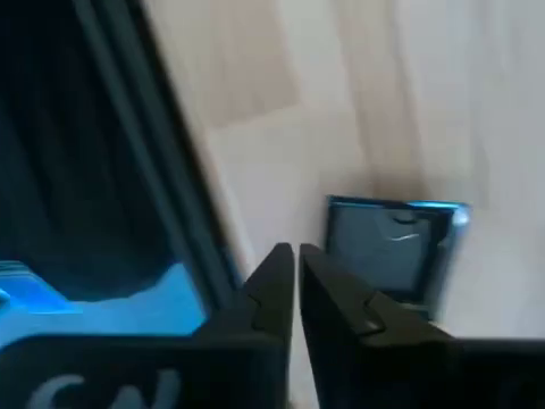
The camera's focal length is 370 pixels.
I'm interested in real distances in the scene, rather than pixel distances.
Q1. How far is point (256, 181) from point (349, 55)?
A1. 0.072 m

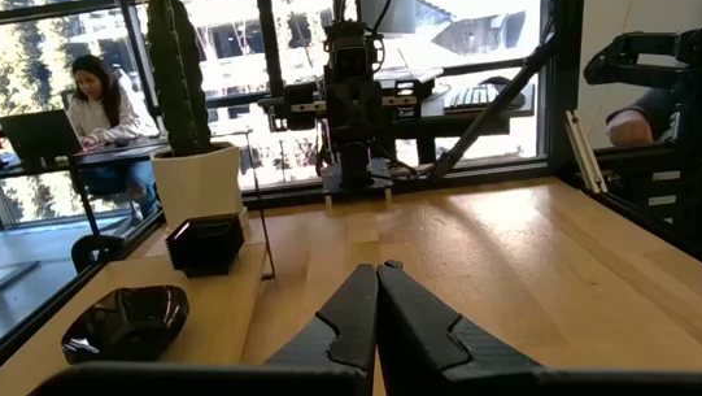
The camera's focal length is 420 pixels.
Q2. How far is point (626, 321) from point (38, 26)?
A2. 3.940 m

